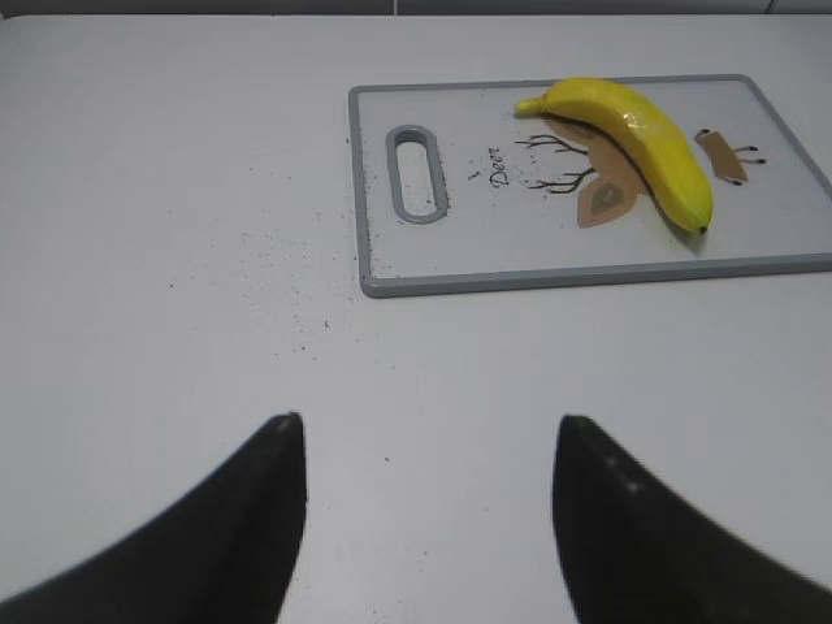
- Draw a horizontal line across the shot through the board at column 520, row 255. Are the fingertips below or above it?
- Below.
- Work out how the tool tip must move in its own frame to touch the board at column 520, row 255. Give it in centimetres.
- Right by 6.5cm; down by 5.6cm; forward by 31.8cm.
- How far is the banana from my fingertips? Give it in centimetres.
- 40.6cm.
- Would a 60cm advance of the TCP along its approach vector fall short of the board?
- No.
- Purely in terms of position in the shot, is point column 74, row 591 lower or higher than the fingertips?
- Lower.
